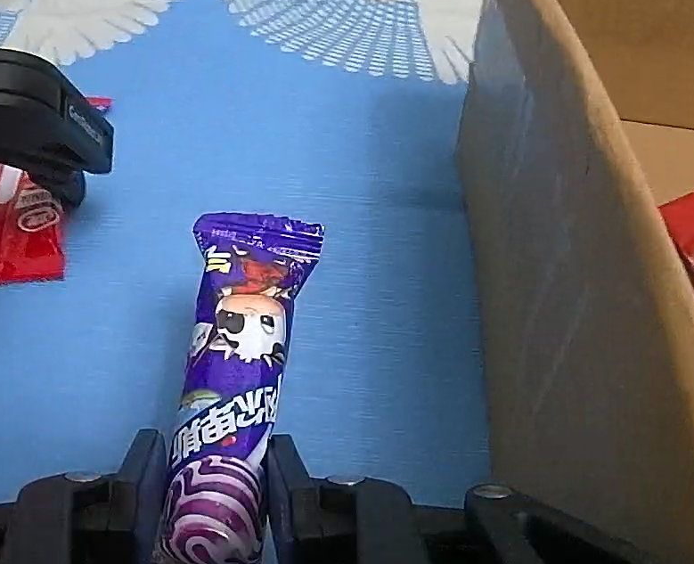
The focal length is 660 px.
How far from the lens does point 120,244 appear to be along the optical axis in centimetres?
28.4

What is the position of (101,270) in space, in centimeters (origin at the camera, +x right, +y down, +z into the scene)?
(-10.6, -0.5, 27.3)

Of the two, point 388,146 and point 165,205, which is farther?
point 388,146

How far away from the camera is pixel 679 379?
102mm

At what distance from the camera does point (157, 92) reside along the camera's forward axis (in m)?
0.370

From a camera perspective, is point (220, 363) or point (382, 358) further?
point (382, 358)

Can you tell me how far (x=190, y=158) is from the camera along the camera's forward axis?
0.327 m

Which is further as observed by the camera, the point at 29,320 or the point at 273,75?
the point at 273,75

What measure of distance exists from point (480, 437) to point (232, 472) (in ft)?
0.418

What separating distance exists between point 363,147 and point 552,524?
0.897ft

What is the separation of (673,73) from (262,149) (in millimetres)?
216

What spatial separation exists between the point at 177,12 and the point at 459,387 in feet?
1.115

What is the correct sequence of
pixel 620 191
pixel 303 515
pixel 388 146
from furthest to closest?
pixel 388 146 → pixel 620 191 → pixel 303 515

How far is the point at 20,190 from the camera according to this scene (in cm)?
27.9

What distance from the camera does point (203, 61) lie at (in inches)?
15.52

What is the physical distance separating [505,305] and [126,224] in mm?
173

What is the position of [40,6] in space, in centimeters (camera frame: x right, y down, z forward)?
(-22.9, -21.8, 44.5)

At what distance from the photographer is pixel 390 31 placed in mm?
422

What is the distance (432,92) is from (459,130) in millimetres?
55

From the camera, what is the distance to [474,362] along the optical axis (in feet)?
0.835

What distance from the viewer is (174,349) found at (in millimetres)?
248

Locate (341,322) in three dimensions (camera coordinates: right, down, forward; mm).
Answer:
(-2, 16, 262)

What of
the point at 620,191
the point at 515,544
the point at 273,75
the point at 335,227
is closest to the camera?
the point at 515,544
